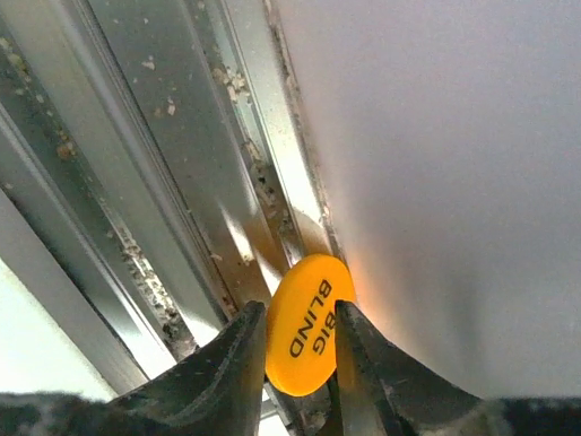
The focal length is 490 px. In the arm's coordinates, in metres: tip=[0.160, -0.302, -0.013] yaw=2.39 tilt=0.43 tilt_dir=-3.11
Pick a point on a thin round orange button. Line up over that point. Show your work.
Thin round orange button: at (315, 285)
Where the gripper would land: (298, 305)
Gap right in the picture ≈ 0.007 m
Gap up in the picture ≈ 0.001 m
Picture right, in the arm's axes = (cos(yaw), sin(yaw)) = (cos(2.39), sin(2.39)) = (-0.731, 0.683)
Picture up, in the arm's axes = (-sin(yaw), cos(yaw)) = (-0.683, -0.731)
Move = gap right × picture right + gap up × picture up = 0.007 × (-0.731, 0.683) + 0.001 × (-0.683, -0.731) = (-0.006, 0.004) m
Target = tip + move = (0.160, -0.302) + (-0.006, 0.004) = (0.154, -0.298) m
Length of the move = √((-0.006)² + 0.004²) = 0.007 m
Lined up already (within 0.02 m)? 0.007 < 0.02, so yes
